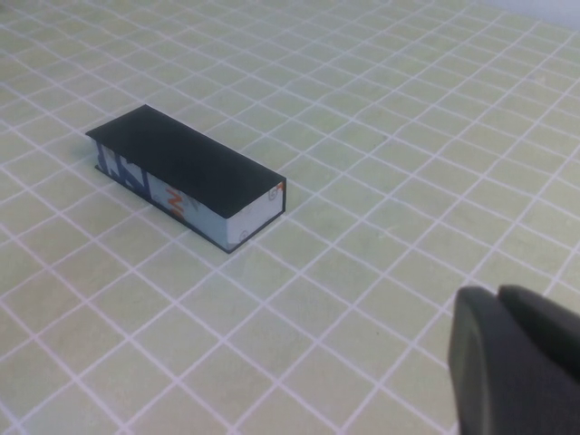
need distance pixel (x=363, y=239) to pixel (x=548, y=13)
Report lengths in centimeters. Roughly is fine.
Roughly 57 cm.

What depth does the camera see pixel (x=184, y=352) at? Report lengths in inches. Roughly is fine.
The camera is 15 in from pixel (x=184, y=352).

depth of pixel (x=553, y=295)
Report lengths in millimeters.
Somewhere near 411 mm.

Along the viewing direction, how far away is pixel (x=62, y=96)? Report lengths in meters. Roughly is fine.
Somewhere near 0.61 m.

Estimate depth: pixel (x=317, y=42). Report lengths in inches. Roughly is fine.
29 in, roughly.

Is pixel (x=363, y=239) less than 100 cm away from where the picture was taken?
yep

